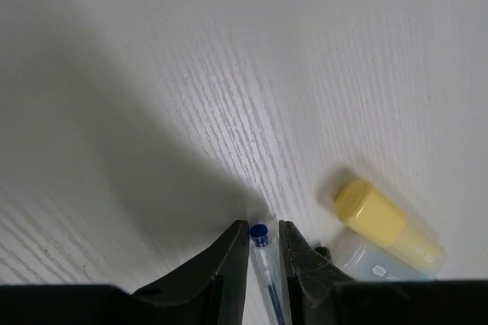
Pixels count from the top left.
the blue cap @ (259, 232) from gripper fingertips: 0.3 cm.
